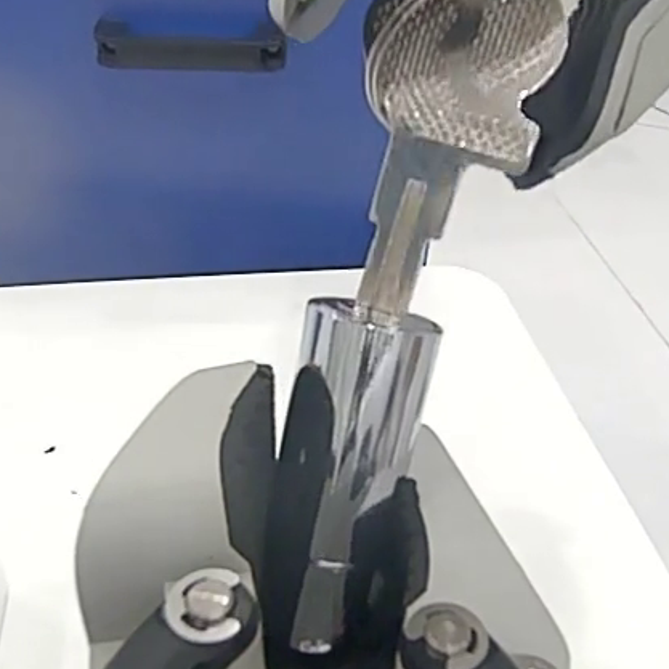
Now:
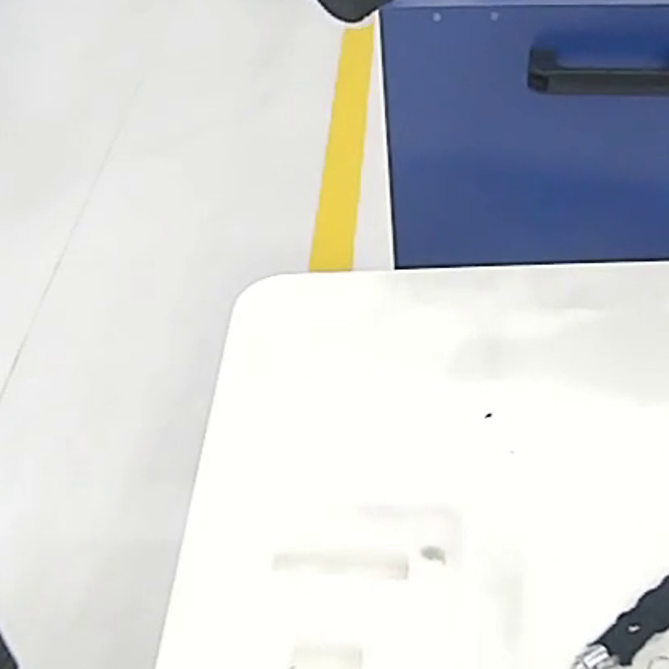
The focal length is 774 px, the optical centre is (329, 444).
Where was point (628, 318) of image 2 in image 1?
[239, 330]
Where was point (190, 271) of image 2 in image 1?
out of view
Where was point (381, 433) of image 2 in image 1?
out of view
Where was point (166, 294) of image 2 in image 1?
out of view
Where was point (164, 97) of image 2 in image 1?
out of view
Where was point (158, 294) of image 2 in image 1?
out of view
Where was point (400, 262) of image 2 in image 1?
out of view
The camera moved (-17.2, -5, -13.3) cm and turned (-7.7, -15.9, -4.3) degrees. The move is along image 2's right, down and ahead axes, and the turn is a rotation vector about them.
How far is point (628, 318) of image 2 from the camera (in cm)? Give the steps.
Same point in image 1: (239, 330)
Lens distortion: small
Without the rotation = (239, 330) rotated by (7.7, 15.9, 4.3) degrees = (469, 220)
Parallax in x = 469 - 628 = -159 px
Pixels from centre = 469 - 329 = 140 px
Depth = (focal length · move right - pixels from centre · move ahead) / parallax = (774 · (-17.2) - 140 · (-13.3)) / (-159) = (-13312.8 - (-1862)) / (-159) = -11450.8 / (-159) = 72.0 cm
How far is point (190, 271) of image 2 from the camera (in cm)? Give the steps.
Same point in image 1: out of view, so can't triangulate
Estimated depth ≈ 176.8 cm
